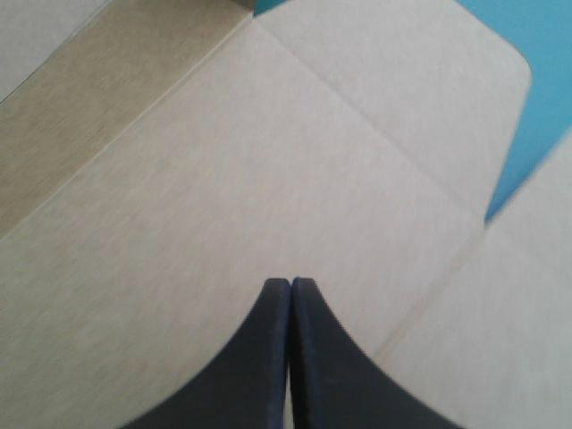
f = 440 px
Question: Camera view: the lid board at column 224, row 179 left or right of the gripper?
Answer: For the lid board at column 224, row 179, it's left.

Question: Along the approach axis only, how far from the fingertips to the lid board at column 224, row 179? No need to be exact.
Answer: 16 cm forward.

